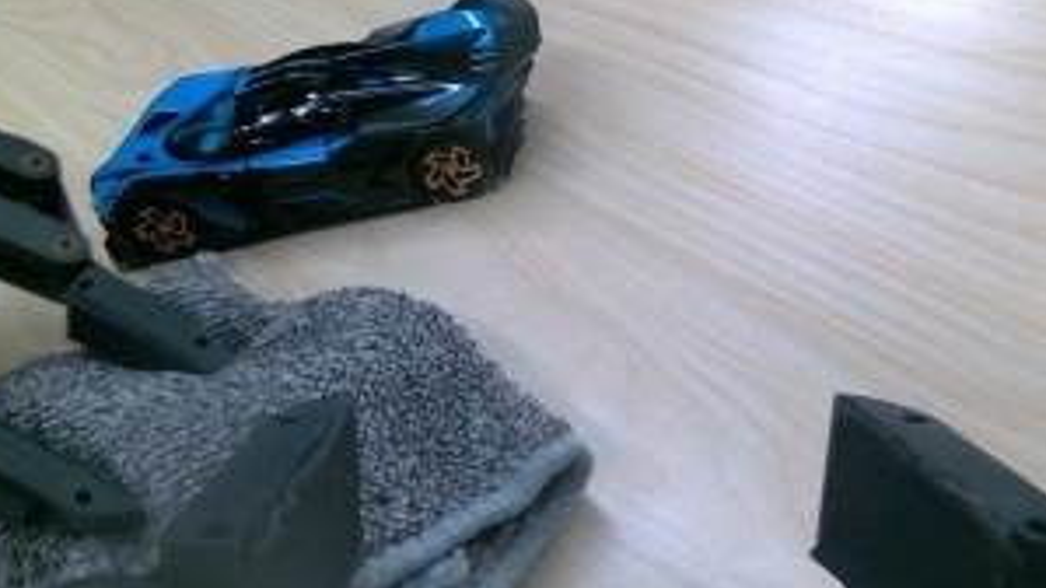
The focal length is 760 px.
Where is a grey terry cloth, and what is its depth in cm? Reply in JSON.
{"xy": [474, 460], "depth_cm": 13.5}
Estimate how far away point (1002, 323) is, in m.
0.166
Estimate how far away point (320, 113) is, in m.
0.220
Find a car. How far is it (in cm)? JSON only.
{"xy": [362, 127], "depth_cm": 21.2}
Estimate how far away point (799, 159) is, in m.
0.210
